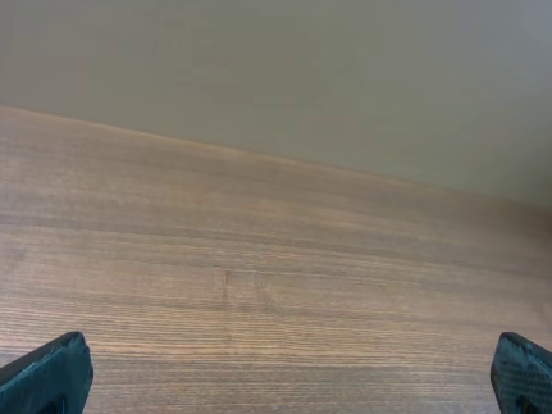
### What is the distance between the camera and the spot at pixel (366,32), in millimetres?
approx. 560 mm

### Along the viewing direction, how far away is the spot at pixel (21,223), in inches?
approx. 14.5 in

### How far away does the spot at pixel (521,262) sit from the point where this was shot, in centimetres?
approx. 56.6 cm

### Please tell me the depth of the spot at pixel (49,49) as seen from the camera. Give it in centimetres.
approx. 51.9 cm

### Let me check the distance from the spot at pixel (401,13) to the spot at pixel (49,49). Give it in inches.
approx. 17.9 in

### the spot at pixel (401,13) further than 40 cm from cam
yes

